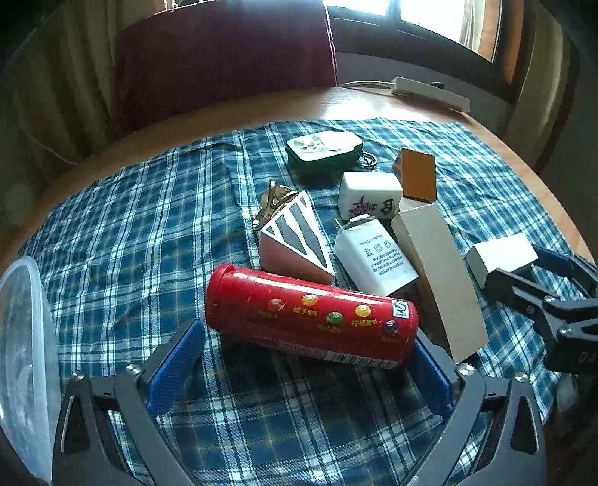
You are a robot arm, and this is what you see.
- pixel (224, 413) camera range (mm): 85
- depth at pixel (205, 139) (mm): 214
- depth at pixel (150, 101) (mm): 285
